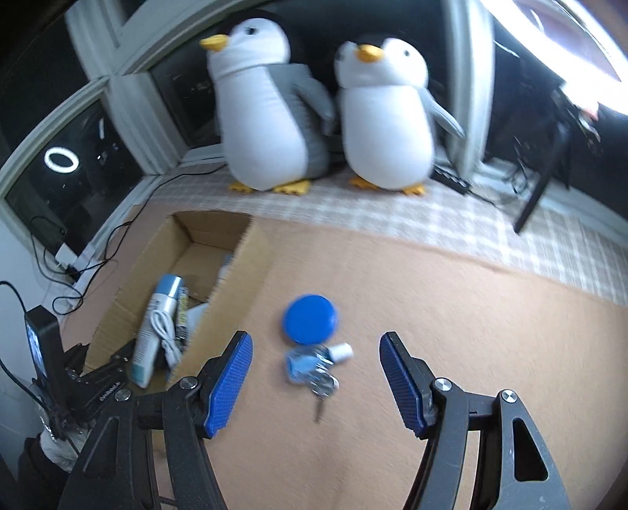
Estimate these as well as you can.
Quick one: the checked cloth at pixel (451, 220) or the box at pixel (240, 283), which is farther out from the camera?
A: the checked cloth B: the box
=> A: the checked cloth
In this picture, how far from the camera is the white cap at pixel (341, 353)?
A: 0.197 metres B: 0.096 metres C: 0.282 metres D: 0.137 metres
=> A: 0.197 metres
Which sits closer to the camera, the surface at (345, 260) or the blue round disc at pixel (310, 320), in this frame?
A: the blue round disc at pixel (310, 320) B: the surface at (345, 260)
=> A: the blue round disc at pixel (310, 320)
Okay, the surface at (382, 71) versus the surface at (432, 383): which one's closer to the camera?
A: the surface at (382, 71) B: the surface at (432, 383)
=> B: the surface at (432, 383)
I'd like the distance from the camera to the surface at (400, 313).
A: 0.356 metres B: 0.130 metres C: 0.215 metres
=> C: 0.215 metres
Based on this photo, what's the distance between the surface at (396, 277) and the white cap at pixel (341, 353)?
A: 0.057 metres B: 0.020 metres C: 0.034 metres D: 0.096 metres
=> D: 0.096 metres
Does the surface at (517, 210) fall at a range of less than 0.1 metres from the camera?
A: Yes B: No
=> B: No
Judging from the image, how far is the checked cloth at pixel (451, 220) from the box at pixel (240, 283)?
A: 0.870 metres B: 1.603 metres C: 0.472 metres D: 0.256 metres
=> D: 0.256 metres
